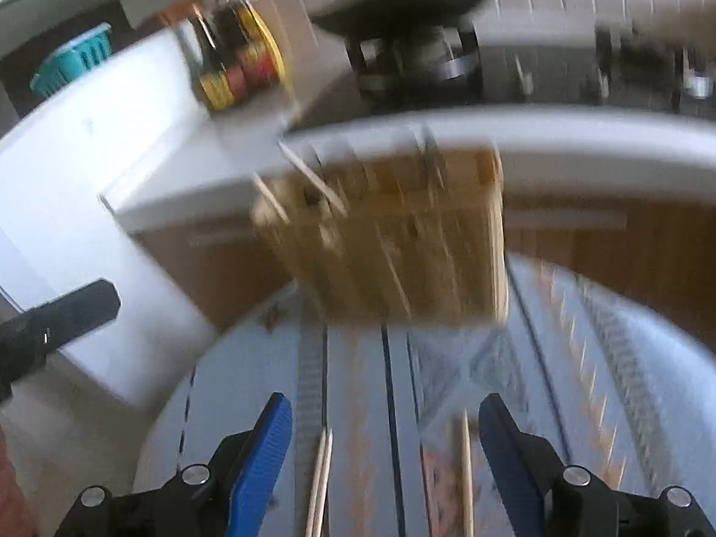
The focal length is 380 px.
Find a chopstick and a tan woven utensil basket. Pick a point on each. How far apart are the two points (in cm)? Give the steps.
Chopstick: at (323, 458), depth ≈ 29.2 cm
Tan woven utensil basket: at (414, 249), depth ≈ 26.8 cm
Gap in the image plane ≈ 18.2 cm
Depth gap = 29.2 − 26.8 = 2.4 cm
Distance = √(gap in the image plane² + depth gap²) = √(18.2² + 2.4²) = 18.4 cm
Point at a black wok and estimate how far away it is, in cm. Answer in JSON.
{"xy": [397, 5], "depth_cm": 36.4}
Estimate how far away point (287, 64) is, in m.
0.80
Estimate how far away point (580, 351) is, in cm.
28.6
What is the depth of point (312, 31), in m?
0.72
